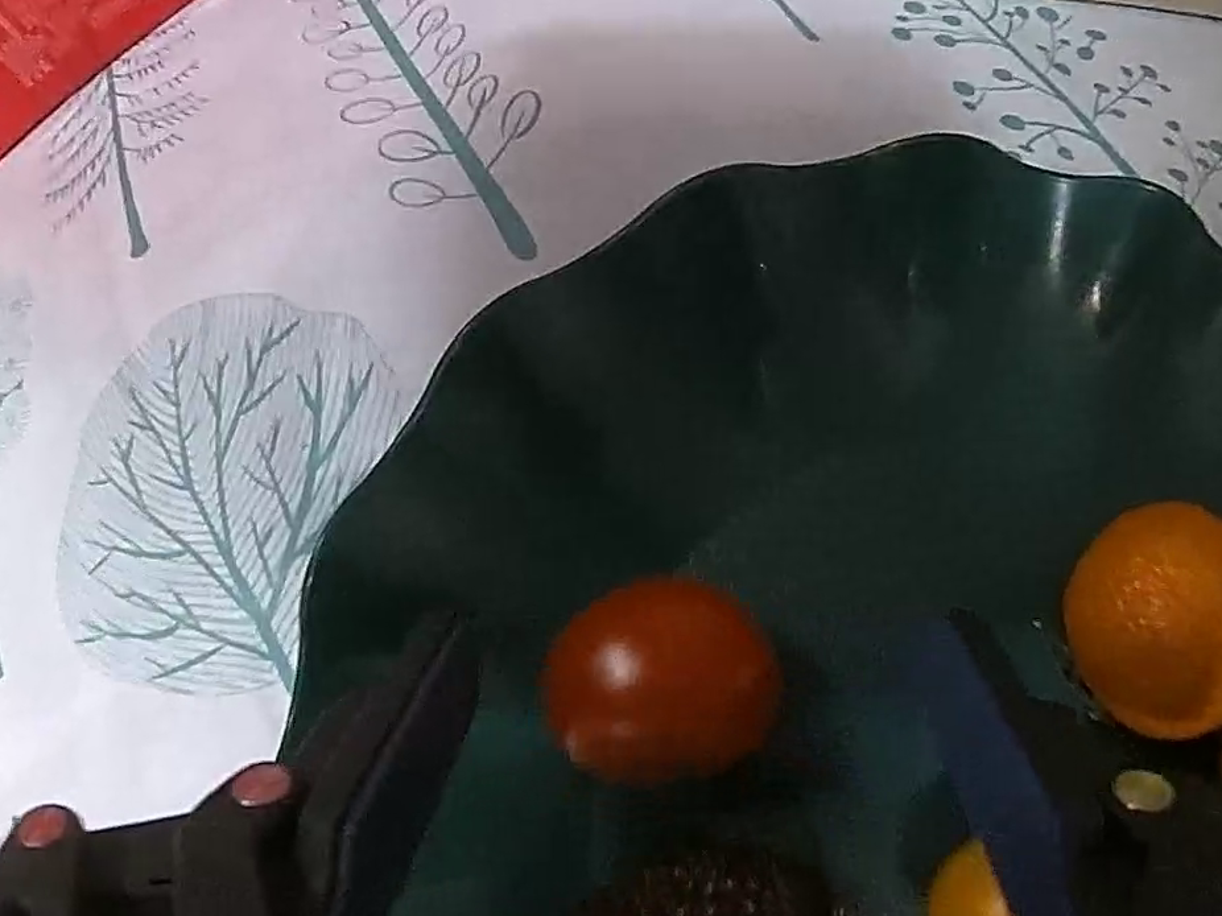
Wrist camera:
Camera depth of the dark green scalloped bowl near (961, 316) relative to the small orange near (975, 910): farther.
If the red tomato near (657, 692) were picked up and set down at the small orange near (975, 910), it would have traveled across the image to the right.
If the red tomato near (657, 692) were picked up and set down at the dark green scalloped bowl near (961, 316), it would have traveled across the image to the right.
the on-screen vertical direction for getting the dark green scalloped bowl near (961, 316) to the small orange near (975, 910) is down
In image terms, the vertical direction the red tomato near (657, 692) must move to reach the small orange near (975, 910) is down.
